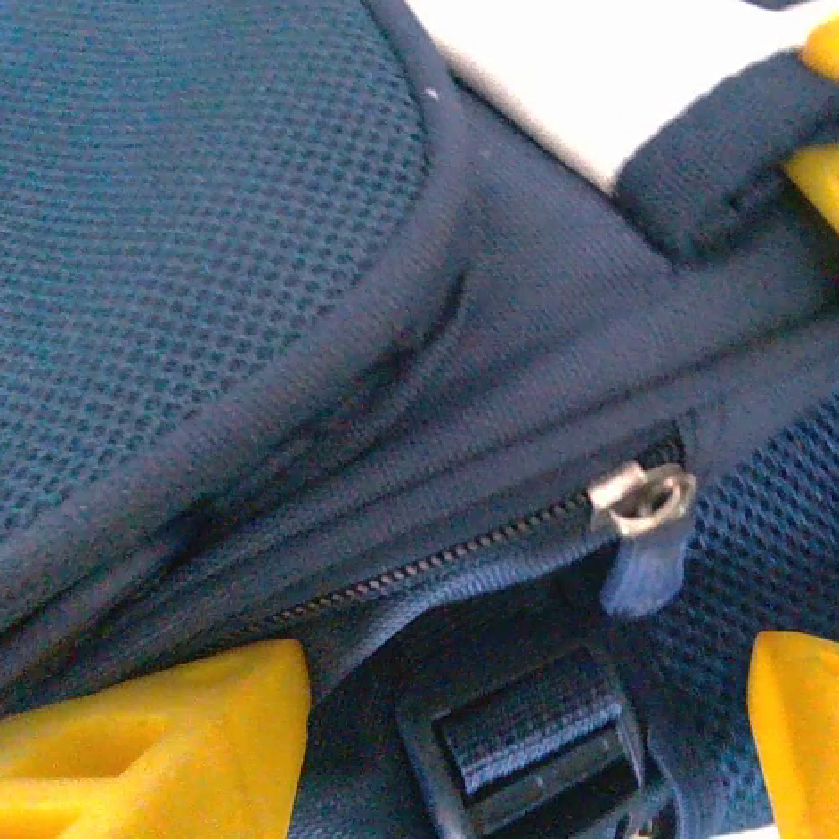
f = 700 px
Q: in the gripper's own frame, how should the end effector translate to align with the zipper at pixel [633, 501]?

Approximately 14 mm right and 22 mm up.

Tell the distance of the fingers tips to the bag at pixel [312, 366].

My estimate: 50 mm.

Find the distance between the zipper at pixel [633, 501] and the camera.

The zipper at pixel [633, 501] sits about 92 mm away.

